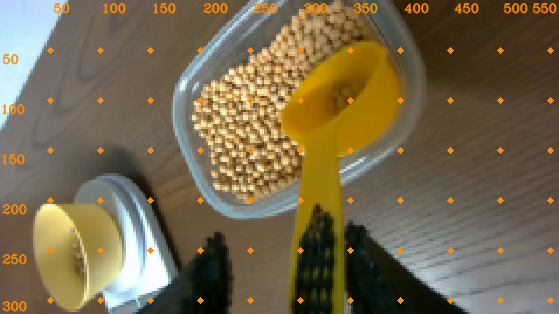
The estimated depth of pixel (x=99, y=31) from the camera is 15 in.
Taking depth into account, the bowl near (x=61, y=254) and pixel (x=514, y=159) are 18 in apart.
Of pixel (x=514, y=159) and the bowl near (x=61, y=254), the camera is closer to pixel (x=514, y=159).
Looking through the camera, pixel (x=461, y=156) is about 7 in away.
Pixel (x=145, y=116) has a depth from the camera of 13 in.
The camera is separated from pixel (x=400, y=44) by 5 in.
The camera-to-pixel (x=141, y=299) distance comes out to 13 in.
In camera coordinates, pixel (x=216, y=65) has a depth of 8 in.
